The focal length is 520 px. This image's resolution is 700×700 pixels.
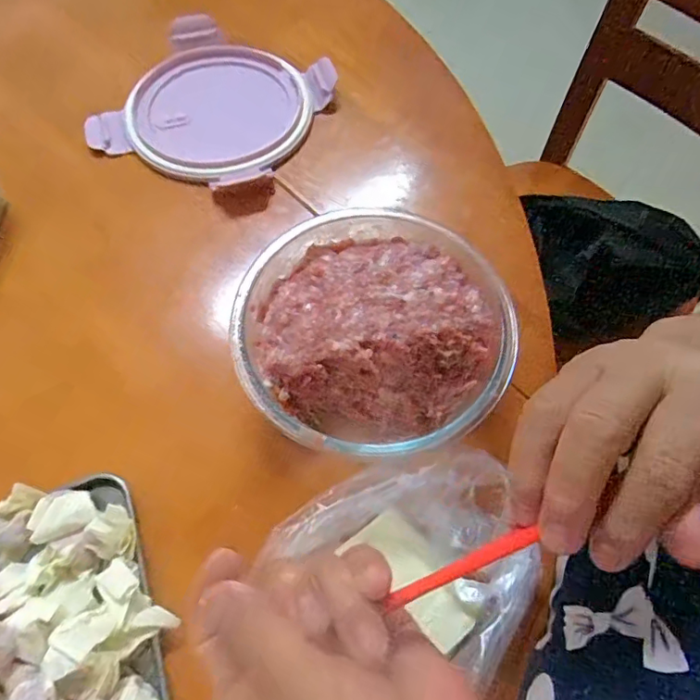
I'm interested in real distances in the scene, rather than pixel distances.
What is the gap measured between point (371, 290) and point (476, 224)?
0.14 metres

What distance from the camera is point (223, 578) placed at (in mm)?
209

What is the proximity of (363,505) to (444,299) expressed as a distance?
13.5cm

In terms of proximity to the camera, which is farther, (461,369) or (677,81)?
(677,81)

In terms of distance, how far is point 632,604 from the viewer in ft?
0.77

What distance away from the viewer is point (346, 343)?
31.5 centimetres

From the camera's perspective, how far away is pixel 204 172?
44.0 centimetres

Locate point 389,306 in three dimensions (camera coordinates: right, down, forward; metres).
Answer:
(0.025, -0.028, 0.325)

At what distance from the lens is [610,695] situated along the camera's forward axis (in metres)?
0.21

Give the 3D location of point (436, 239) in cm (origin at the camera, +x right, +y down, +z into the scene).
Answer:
(5.9, -7.5, 34.6)

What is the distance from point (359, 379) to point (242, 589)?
0.484 feet

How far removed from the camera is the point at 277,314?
0.33 meters

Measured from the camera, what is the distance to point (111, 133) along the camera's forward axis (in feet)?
1.52

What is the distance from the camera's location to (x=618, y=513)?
0.18 metres

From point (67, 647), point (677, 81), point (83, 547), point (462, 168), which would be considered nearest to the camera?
point (67, 647)

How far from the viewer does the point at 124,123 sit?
1.518 feet

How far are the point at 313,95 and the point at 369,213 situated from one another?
0.638 ft

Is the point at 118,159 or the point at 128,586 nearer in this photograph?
the point at 128,586

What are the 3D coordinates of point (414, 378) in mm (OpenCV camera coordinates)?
(41, 17, 328)

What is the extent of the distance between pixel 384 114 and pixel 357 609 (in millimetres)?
415

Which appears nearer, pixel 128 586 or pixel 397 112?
pixel 128 586

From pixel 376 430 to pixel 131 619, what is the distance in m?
0.17

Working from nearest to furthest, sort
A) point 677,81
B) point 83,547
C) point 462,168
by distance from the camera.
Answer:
point 83,547 < point 462,168 < point 677,81
